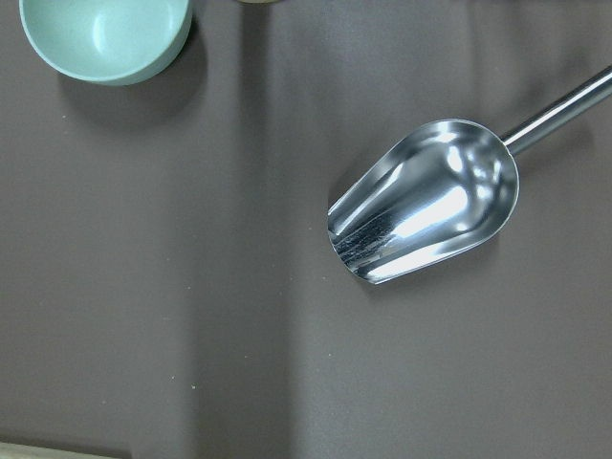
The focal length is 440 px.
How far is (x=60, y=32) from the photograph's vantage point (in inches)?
14.16

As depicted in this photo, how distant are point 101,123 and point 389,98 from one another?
25.0cm

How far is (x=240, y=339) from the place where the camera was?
36.9 cm

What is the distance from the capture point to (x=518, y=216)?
1.172 ft

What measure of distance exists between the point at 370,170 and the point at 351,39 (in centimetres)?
12.2

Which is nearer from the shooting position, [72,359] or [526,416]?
[526,416]

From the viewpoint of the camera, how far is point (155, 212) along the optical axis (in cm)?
37.9

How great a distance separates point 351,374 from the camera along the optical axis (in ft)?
1.185

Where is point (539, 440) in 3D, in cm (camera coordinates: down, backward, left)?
(16.8, -34.8, -18.4)

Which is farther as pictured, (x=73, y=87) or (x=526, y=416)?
(x=73, y=87)

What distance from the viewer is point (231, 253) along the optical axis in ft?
1.223

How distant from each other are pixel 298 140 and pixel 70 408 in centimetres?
30.1

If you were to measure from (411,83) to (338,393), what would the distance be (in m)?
0.263

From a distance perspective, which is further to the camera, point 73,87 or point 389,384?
point 73,87

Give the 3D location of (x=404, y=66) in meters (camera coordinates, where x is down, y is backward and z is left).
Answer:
(-0.135, -0.369, -0.082)

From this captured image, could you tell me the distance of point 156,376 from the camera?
37.3cm

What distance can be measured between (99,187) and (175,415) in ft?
0.671

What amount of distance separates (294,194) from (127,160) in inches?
5.83

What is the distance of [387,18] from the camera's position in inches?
14.66

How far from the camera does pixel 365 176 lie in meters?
0.340

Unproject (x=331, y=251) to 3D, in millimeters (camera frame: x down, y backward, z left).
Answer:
(20, -367, -20)
